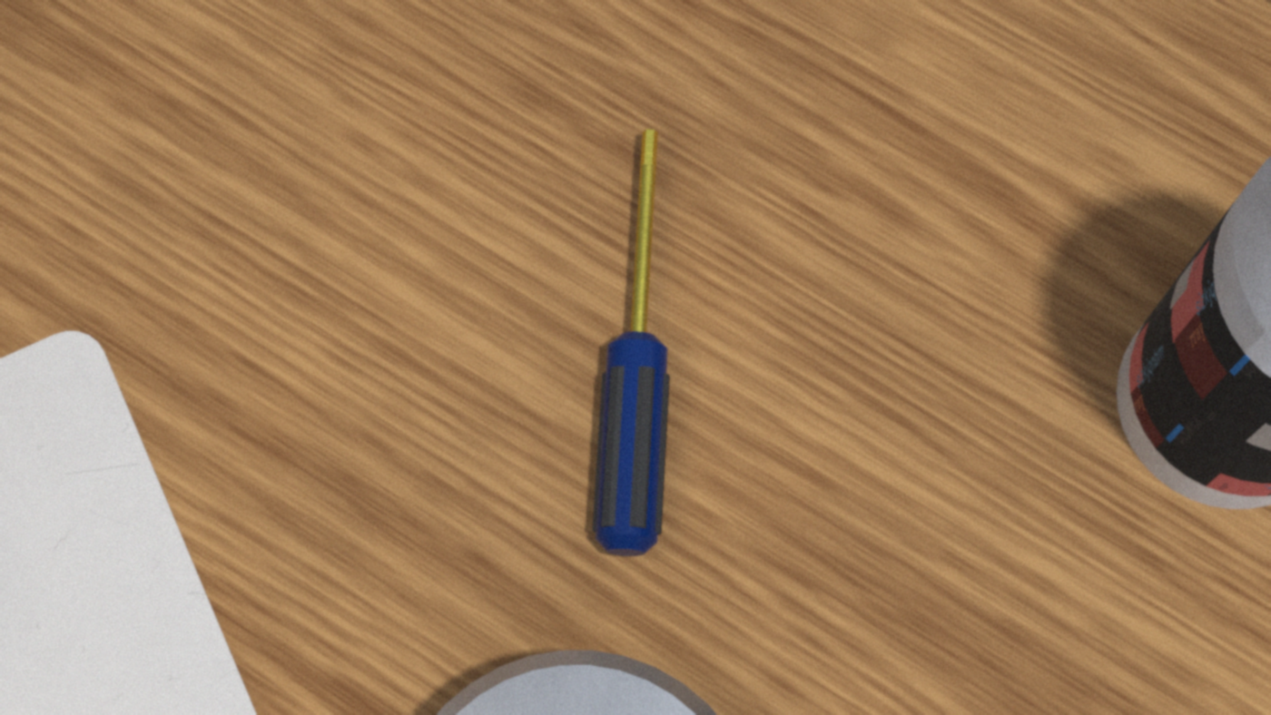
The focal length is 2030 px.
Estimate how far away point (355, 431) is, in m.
0.515
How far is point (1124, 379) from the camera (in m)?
0.506
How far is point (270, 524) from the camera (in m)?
0.509
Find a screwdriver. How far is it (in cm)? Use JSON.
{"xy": [634, 406], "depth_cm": 49.9}
